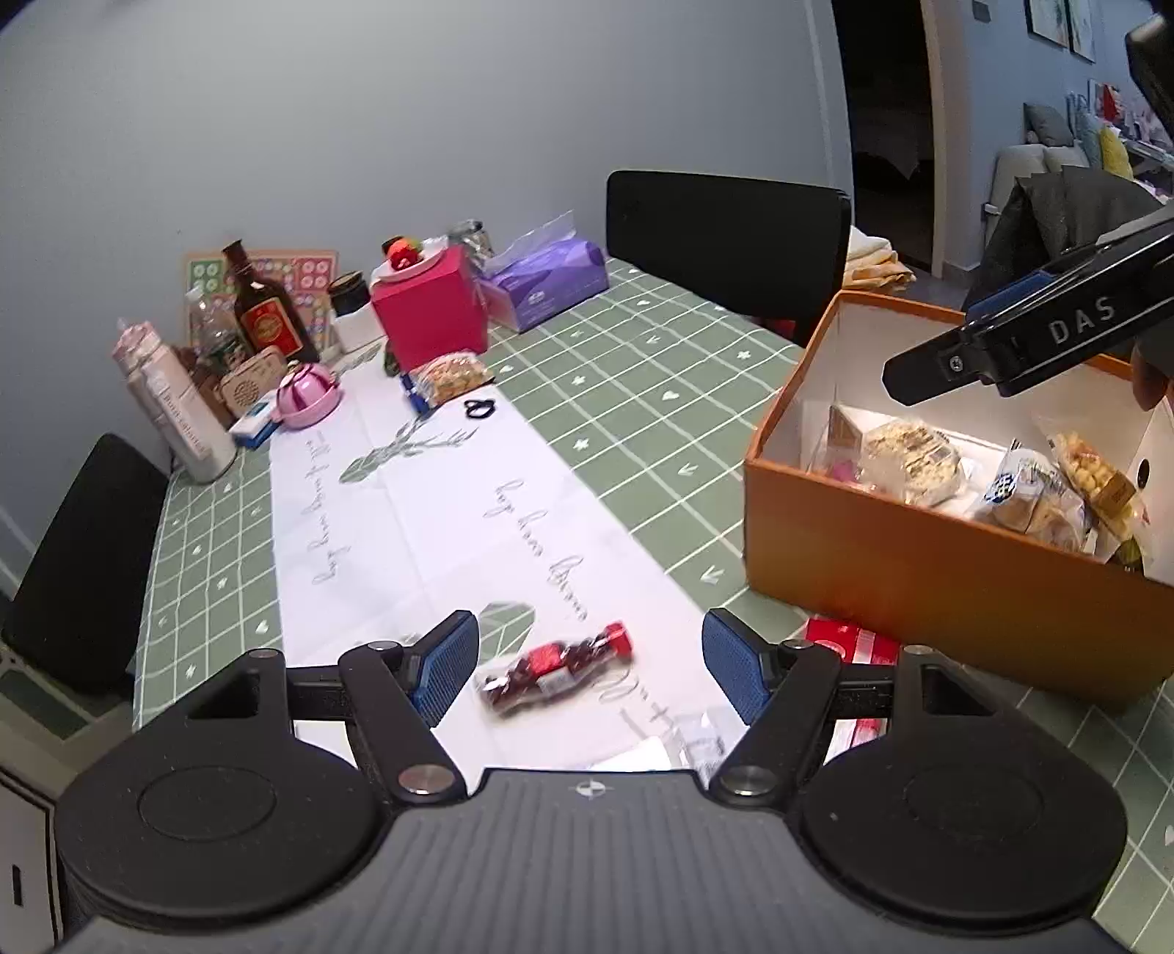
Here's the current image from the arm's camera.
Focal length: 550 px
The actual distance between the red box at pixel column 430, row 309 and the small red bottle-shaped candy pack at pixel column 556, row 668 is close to 0.48 metres.
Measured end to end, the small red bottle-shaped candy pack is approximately 0.10 metres.
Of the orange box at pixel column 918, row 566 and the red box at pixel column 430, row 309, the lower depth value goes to the orange box.
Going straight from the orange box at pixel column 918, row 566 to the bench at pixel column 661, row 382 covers 0.34 metres.
